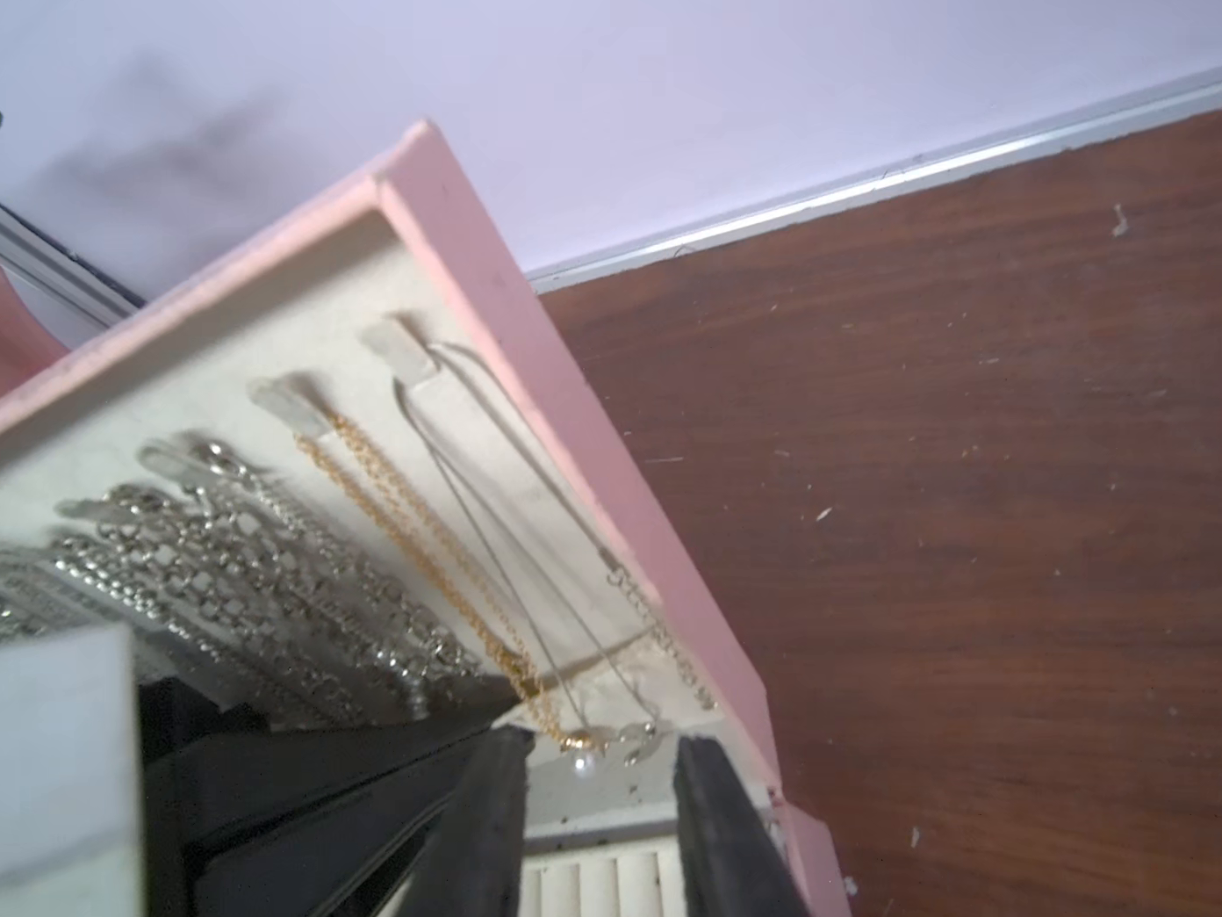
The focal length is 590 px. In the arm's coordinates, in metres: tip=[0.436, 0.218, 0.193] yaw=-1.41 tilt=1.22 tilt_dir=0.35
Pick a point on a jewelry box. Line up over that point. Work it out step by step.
Jewelry box: at (322, 477)
Going straight down, the gripper lands at: (792, 871)
Gap right in the picture ≈ -0.045 m
Gap up in the picture ≈ 0.046 m
Picture right, in the arm's axes = (cos(yaw), sin(yaw)) = (cos(-1.41), sin(-1.41)) = (0.160, -0.987)
Picture up, in the arm's axes = (-sin(yaw), cos(yaw)) = (0.987, 0.160)
Move = gap right × picture right + gap up × picture up = -0.045 × (0.160, -0.987) + 0.046 × (0.987, 0.160) = (0.038, 0.052) m
Goal = tip + move = (0.436, 0.218) + (0.038, 0.052) = (0.474, 0.270) m
Length of the move = √(0.038² + 0.052²) = 0.064 m
Lined up before moving (within 0.02 m)? 0.064 ≥ 0.02, so no
